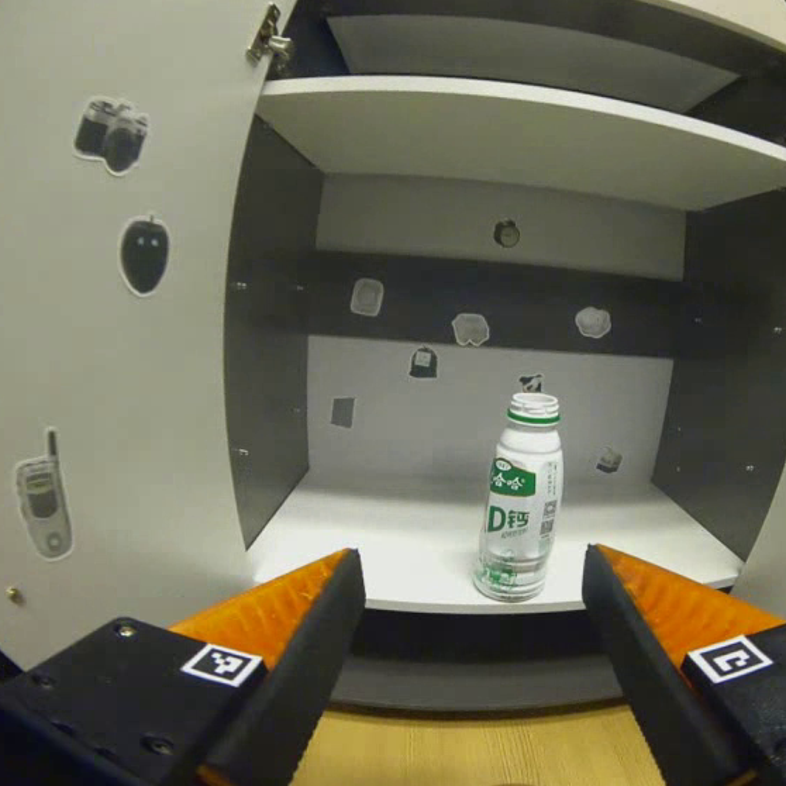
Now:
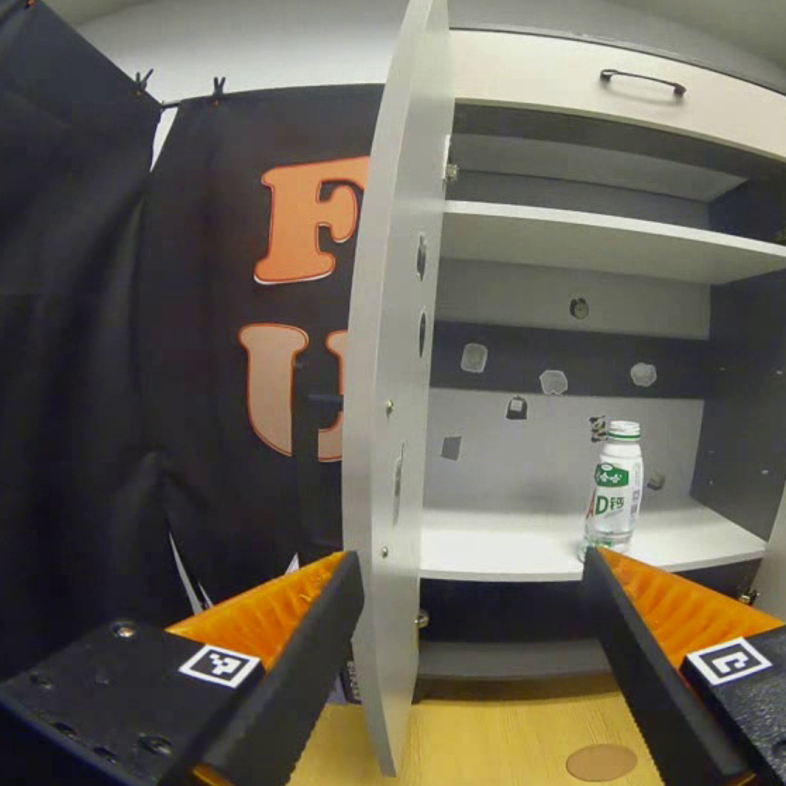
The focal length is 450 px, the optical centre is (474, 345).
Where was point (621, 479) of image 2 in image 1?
[525, 485]
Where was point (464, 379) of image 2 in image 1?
[354, 324]
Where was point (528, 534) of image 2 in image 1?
[420, 535]
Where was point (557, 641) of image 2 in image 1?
[463, 664]
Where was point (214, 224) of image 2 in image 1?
hidden
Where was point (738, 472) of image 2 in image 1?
[715, 465]
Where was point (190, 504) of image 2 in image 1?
hidden
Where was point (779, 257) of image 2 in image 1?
[781, 163]
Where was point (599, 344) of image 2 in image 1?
[534, 282]
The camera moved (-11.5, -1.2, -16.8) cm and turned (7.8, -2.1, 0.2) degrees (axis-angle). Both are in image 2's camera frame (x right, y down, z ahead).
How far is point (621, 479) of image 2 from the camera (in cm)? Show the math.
In image 1: (525, 485)
Lens distortion: too large to triangulate
Depth: about 46.0 cm
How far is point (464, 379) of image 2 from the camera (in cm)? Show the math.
In image 1: (354, 324)
Lens distortion: small
Without the rotation = (354, 324) rotated by (-7.8, 2.1, -0.2) degrees = (371, 386)
Shift in x = 371 - 464 = -93 px
Pixels from centre = 371 - 474 = -103 px
Depth = (focal length * move right - pixels from centre * move ahead) / shift = (450 * (-11.5) - (-103) * (-16.8)) / (-93) = (-5175 - 1730.4) / (-93) = -6905.4 / (-93) = 74.3 cm
